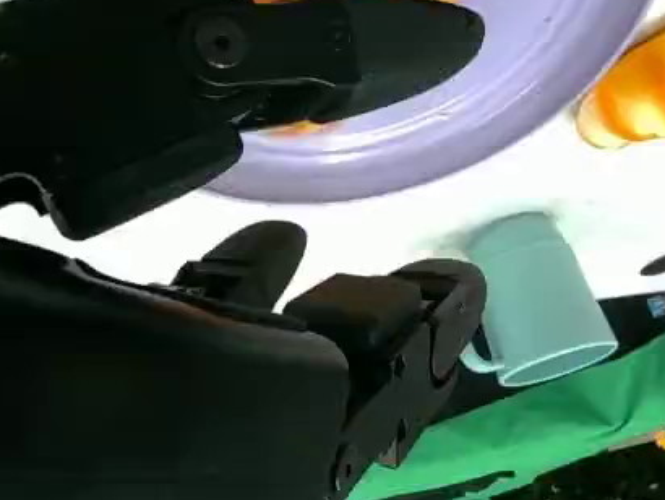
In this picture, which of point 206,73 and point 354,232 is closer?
point 206,73

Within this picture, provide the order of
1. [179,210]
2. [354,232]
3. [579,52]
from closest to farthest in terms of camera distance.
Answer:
1. [579,52]
2. [179,210]
3. [354,232]

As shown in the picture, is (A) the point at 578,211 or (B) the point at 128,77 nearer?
(B) the point at 128,77

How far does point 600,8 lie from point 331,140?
0.12m

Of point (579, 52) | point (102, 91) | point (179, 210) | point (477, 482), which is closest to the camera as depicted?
point (102, 91)

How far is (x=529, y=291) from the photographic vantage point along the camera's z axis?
394mm

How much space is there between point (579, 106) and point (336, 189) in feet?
0.44

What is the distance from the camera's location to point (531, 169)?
36.3 centimetres

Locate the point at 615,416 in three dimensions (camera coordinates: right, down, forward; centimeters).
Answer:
(41.3, 24.3, 92.3)

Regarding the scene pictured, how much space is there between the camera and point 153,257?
35.9 centimetres

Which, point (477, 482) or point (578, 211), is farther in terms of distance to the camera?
point (477, 482)

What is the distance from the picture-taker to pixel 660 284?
652 mm

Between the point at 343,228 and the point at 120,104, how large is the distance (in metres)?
0.31

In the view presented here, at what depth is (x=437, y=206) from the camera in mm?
381

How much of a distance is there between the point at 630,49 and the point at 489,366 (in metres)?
0.20

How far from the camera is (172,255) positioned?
1.188 feet

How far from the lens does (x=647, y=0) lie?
0.21 metres

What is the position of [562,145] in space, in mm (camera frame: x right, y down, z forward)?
(128, -58, 346)

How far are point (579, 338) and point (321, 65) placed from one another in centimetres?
34.0

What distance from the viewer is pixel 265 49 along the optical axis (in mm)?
80

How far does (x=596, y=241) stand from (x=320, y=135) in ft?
1.01

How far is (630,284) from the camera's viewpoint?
2.050ft

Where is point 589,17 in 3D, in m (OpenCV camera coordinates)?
(0.099, -0.090, 0.235)
